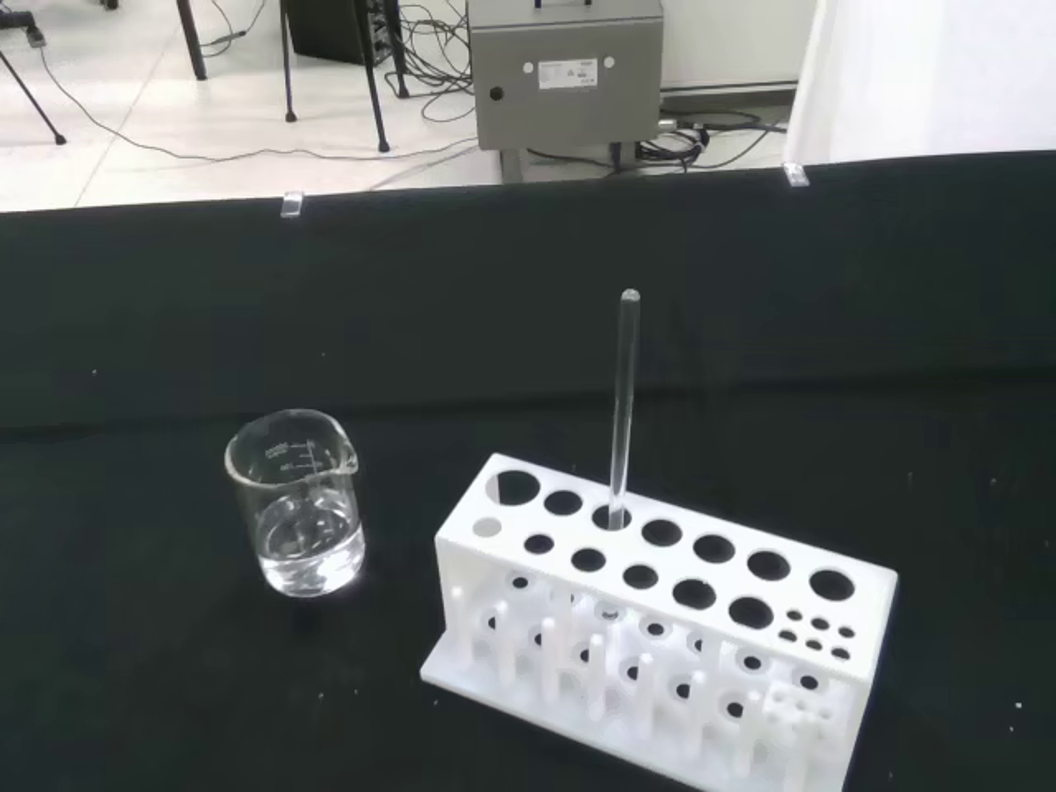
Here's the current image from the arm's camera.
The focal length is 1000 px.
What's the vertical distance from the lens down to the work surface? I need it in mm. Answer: It's 489 millimeters up.
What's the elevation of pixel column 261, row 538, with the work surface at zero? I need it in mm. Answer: Its height is 49 millimeters.
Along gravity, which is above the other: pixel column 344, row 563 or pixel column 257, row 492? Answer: Pixel column 257, row 492 is higher.
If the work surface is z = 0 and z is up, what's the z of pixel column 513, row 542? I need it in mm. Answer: It's 88 millimeters up.
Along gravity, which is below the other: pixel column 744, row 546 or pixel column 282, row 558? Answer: It's pixel column 282, row 558.
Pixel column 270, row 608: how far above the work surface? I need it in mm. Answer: It's 0 millimeters up.
